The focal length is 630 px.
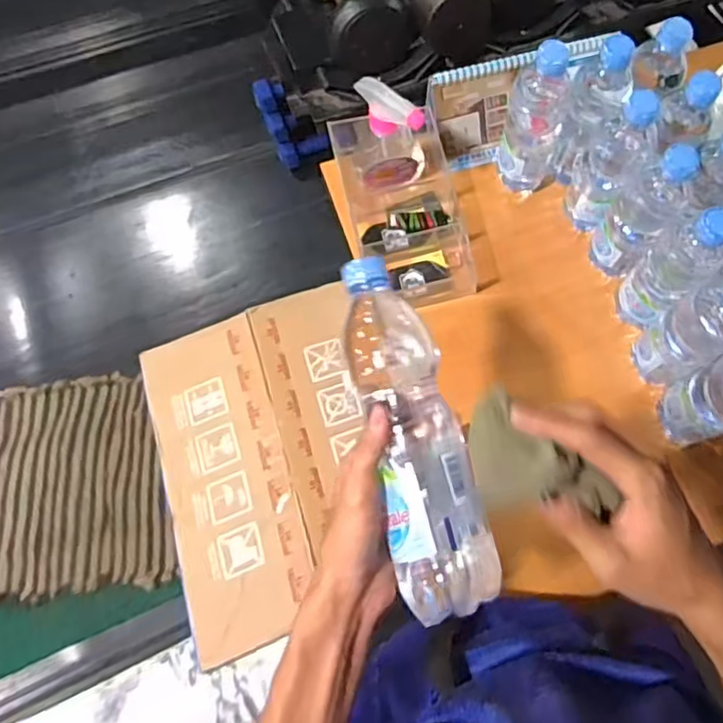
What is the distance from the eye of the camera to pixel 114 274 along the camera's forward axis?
5.946 ft

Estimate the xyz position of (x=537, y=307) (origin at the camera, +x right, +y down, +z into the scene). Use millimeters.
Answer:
(213, -67, 736)

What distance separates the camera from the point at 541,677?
0.443m

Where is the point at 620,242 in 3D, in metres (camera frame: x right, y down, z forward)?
(0.296, -0.136, 0.668)

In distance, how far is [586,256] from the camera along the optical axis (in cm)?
75.6

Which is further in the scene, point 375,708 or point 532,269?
point 532,269

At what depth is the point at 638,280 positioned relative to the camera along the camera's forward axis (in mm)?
647

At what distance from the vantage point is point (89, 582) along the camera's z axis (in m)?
1.558

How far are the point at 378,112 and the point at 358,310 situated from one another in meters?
0.294

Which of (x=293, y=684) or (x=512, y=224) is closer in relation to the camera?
(x=293, y=684)

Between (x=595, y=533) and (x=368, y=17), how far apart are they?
0.652 m

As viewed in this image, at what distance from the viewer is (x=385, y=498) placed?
16.93 inches

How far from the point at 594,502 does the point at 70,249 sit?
1788 mm

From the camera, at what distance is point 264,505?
77.2 cm

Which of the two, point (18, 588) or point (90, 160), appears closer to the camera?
point (18, 588)

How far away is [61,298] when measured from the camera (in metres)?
1.838

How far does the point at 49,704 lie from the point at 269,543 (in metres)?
1.040

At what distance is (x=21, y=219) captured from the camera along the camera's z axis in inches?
74.50

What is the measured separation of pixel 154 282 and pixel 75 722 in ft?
3.129

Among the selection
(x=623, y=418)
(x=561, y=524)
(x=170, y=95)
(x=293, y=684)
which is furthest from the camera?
(x=170, y=95)

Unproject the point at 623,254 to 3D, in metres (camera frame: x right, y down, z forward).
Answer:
(0.302, -0.123, 0.677)

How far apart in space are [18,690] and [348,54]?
143.1 cm

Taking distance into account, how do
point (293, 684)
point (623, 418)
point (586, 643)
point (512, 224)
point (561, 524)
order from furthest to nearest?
1. point (512, 224)
2. point (623, 418)
3. point (586, 643)
4. point (293, 684)
5. point (561, 524)
